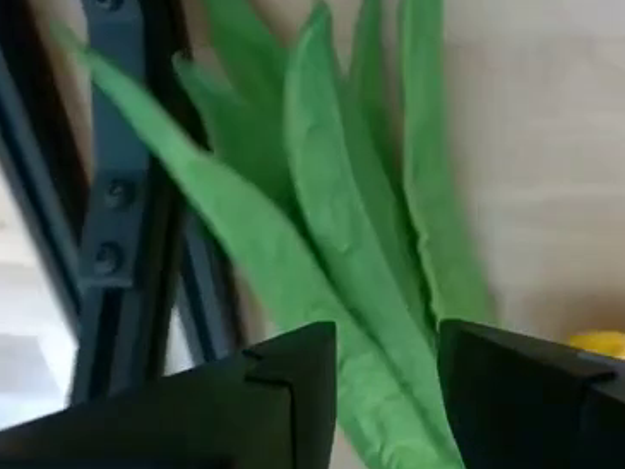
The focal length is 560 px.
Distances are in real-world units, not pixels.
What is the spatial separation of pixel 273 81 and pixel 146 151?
46mm

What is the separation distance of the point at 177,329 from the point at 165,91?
121 millimetres

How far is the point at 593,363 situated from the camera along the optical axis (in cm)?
6.6

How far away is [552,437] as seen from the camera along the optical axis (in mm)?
65

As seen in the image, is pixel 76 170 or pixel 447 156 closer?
pixel 447 156

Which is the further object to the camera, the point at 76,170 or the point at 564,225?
the point at 76,170

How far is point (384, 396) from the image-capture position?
0.603 feet

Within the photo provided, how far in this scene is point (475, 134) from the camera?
0.18 m

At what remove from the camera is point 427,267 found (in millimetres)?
175

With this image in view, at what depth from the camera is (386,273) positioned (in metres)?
0.17

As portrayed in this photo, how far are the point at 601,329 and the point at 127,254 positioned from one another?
17.1 centimetres

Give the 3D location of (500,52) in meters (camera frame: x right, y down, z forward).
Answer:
(0.055, -0.053, 0.160)

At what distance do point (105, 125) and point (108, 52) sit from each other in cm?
2.3

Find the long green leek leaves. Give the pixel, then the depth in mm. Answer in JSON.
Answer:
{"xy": [341, 247], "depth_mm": 163}

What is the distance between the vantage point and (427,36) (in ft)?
0.52

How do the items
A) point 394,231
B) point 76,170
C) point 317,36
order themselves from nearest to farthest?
point 317,36 → point 394,231 → point 76,170

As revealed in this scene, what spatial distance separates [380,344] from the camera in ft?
0.58

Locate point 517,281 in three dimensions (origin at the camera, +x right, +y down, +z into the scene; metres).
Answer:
(0.076, 0.017, 0.201)
